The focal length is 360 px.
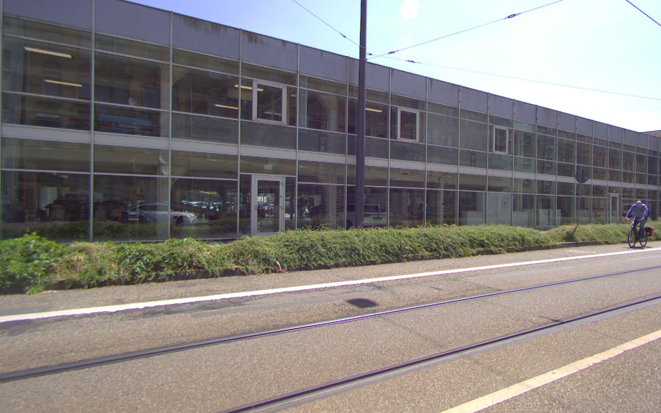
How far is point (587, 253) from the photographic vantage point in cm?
1119

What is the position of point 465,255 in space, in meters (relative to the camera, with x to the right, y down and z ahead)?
(3.96, 1.37, 10.59)

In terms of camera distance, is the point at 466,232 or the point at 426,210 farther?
the point at 426,210

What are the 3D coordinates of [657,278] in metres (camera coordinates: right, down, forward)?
(6.82, 1.45, 7.44)

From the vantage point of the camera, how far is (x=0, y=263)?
6357 mm

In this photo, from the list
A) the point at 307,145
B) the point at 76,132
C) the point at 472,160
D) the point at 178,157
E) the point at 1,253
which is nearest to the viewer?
the point at 1,253

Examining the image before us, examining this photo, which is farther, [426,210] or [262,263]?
[426,210]

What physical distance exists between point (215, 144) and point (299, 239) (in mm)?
5458

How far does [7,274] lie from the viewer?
6221 mm

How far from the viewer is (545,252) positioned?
11.4 meters

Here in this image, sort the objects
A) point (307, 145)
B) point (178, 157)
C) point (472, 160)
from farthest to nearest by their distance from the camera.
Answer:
point (472, 160) > point (307, 145) > point (178, 157)

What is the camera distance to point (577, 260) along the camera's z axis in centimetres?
964

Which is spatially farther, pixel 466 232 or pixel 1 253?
pixel 466 232

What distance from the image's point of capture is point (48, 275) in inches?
254

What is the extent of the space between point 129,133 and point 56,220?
6.51m

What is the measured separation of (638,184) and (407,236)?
28.7 m

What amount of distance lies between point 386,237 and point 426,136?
29.1ft

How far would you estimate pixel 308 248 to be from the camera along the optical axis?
872 cm

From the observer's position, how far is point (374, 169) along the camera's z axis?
16.9 m

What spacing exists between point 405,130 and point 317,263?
15222 mm

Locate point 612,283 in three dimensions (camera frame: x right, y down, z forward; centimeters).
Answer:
(538, 141, 682)

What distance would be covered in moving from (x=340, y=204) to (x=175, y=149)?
638 centimetres

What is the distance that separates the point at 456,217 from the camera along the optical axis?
2225 cm
